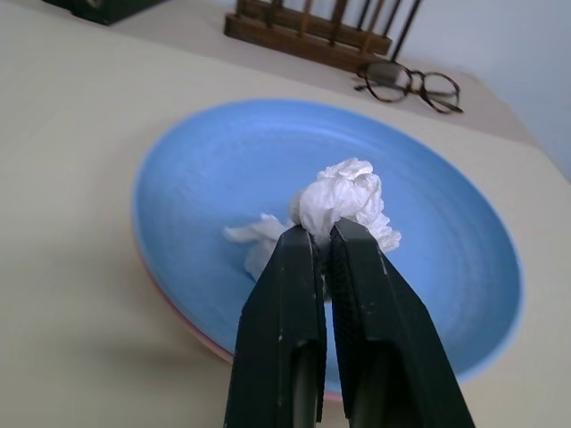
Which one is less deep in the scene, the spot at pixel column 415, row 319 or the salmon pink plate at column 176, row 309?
the spot at pixel column 415, row 319
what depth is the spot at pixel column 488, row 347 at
143 mm
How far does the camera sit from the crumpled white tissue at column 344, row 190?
100 mm
